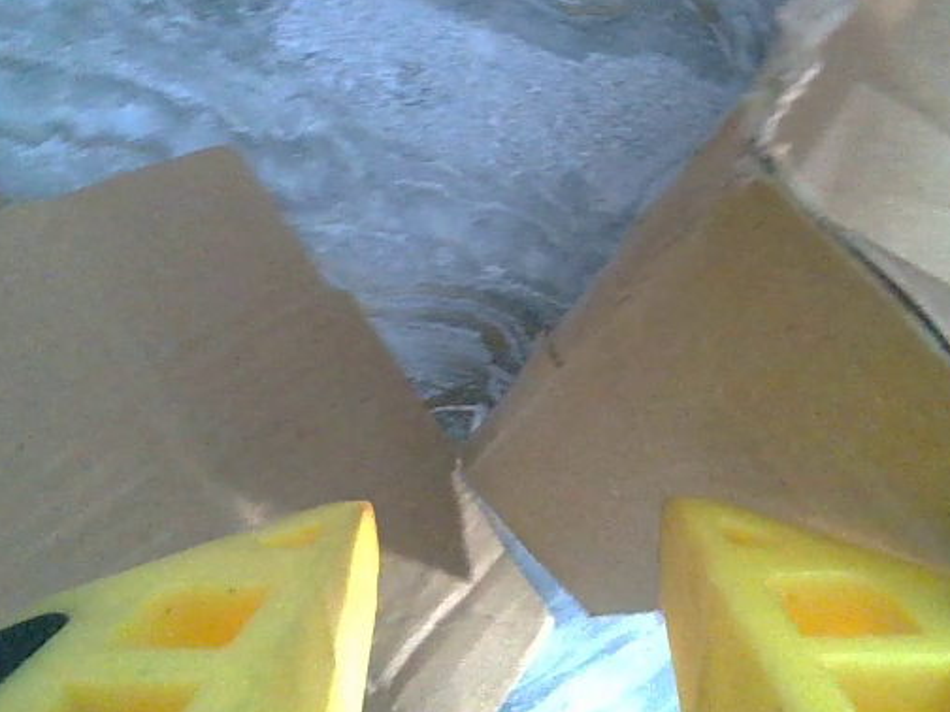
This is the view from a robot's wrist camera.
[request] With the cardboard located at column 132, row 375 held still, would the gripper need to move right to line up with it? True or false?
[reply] false
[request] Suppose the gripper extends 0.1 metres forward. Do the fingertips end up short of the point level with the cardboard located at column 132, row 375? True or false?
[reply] false
